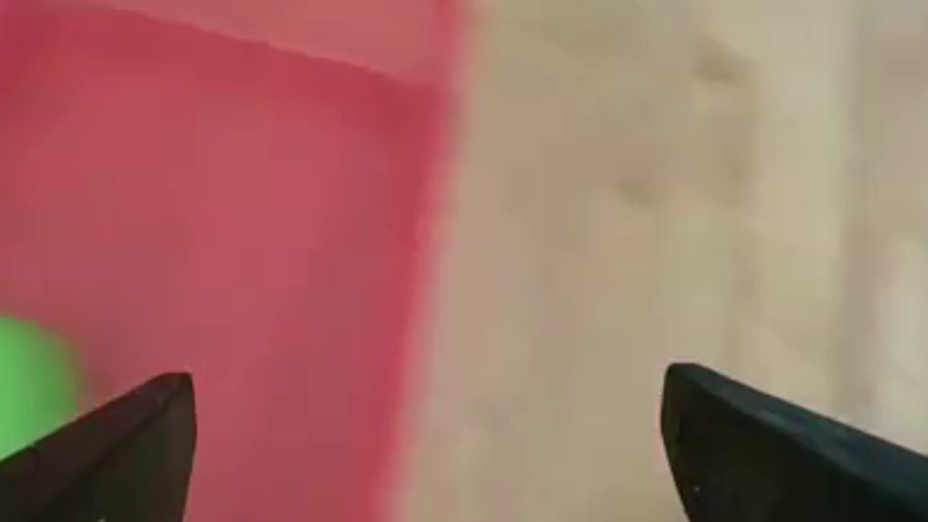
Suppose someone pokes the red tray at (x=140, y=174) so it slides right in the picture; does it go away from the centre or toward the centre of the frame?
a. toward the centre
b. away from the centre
a
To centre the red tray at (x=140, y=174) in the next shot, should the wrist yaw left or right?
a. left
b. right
a
